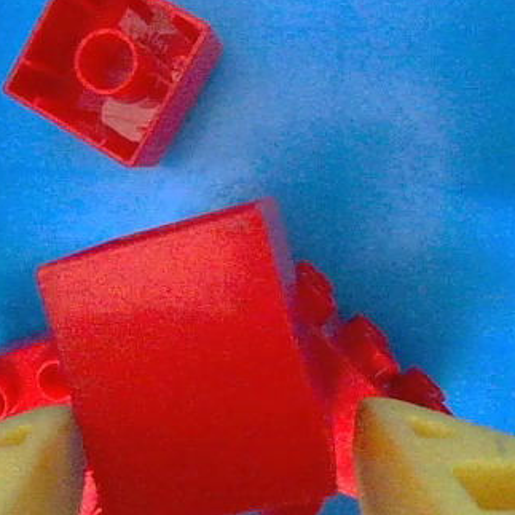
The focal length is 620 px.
1. Where should a text box go to avoid covering the blue bin near 463,8, left or right?
left
2. Which border of the image, left or right, is farther from the red lego near 117,61?
right
